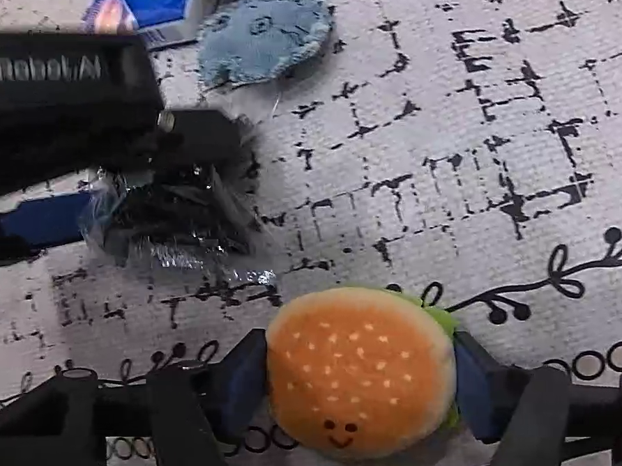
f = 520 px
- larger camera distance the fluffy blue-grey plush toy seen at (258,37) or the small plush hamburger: The fluffy blue-grey plush toy.
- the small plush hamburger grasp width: 0.045 m.
